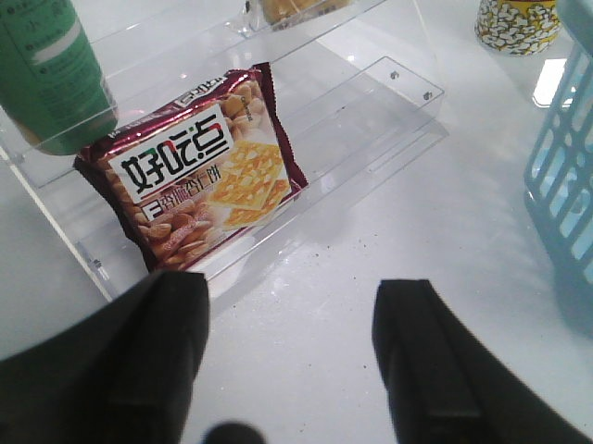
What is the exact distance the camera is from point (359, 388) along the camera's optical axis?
31.1cm

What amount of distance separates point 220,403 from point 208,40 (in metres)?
0.41

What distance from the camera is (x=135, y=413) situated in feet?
0.24

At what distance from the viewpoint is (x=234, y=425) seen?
299 mm

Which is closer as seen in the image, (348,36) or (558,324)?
(558,324)

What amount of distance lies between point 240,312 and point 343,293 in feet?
0.26

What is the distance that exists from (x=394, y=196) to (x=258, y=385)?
19.6 cm

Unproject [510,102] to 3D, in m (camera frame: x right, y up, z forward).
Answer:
(0.220, 0.103, 0.472)

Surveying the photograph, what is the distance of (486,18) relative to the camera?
1.672ft

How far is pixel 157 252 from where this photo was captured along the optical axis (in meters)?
0.32

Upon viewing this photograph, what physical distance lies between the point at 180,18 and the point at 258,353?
1.466 ft

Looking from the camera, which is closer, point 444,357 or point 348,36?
point 444,357

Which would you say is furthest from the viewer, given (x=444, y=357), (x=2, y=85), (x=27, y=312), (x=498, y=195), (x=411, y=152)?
(x=411, y=152)

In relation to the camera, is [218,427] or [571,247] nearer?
[218,427]

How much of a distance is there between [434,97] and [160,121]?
0.30 metres

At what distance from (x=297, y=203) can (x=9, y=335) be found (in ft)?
0.80

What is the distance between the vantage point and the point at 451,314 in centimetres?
9.7

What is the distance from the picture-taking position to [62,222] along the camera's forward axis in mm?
401

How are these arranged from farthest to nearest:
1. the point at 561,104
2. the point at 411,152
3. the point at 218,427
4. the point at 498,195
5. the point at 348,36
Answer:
the point at 348,36 → the point at 411,152 → the point at 498,195 → the point at 561,104 → the point at 218,427

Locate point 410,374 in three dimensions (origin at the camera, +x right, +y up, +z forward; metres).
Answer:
(0.020, -0.031, 0.082)

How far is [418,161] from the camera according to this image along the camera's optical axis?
0.43 metres

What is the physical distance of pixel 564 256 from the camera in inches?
13.61

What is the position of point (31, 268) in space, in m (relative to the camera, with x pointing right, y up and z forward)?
(-0.216, -0.055, 0.374)
